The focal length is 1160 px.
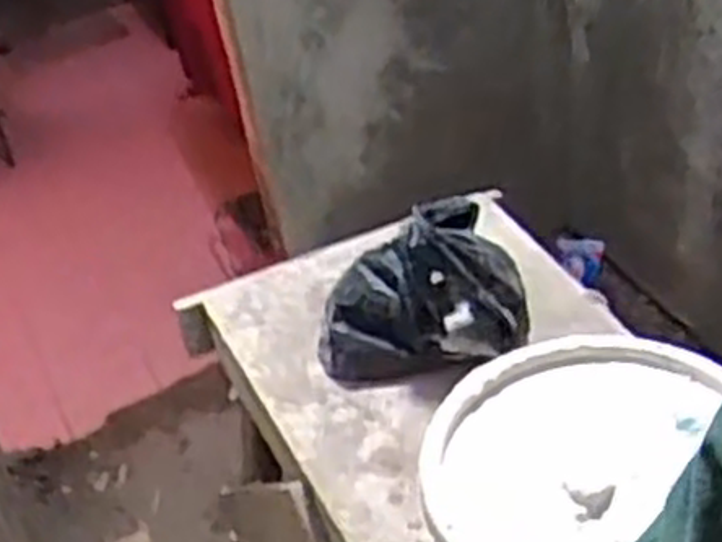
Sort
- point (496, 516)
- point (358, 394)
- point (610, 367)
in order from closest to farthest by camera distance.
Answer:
point (496, 516), point (610, 367), point (358, 394)

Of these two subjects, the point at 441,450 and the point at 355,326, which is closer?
the point at 441,450

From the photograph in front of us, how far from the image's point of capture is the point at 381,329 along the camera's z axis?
1.248 meters

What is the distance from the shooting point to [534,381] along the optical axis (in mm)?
994

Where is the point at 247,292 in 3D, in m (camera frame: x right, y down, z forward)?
(-0.135, 0.025, 1.393)

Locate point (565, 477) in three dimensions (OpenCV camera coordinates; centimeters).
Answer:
(16.1, 16.3, 90.2)

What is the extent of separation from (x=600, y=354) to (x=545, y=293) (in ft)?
0.973

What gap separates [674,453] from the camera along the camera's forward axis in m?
0.928

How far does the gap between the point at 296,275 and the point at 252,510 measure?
0.987ft

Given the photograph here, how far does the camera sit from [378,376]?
1.264 meters

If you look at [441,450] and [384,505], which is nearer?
[441,450]

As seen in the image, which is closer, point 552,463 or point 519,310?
point 552,463

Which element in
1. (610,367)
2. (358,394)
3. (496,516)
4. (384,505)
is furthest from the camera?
(358,394)

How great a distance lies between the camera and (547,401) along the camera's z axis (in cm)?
98.2

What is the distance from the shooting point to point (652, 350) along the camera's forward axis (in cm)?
101.0

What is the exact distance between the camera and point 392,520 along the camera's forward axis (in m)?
1.120

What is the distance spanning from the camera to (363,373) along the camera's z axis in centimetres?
127.2

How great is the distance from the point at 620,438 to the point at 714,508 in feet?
2.051

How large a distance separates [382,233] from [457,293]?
0.277 meters

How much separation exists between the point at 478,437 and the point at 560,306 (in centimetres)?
38.9

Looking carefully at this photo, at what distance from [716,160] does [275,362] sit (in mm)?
1669

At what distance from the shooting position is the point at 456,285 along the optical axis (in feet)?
3.967

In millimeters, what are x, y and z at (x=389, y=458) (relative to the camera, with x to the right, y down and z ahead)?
(29, 191, 1178)
